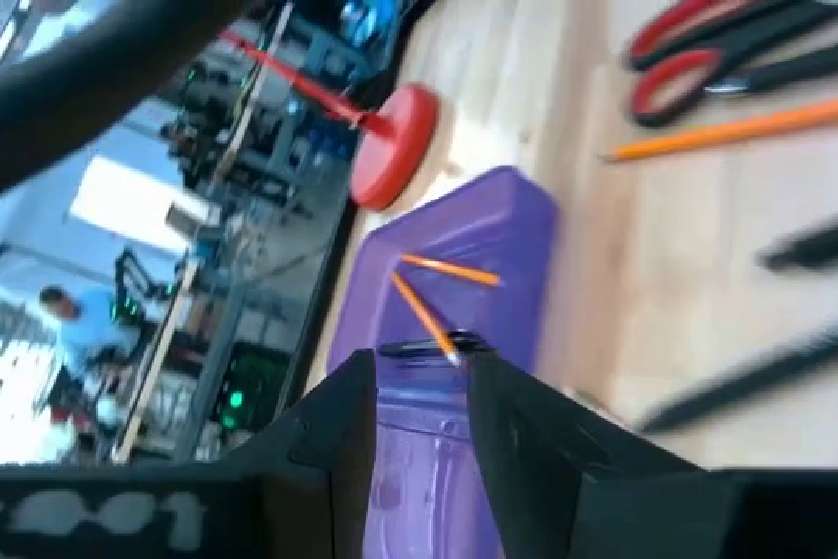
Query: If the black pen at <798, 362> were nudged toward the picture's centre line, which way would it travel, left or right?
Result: left
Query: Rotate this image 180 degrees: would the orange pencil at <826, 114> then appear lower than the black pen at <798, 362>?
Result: yes
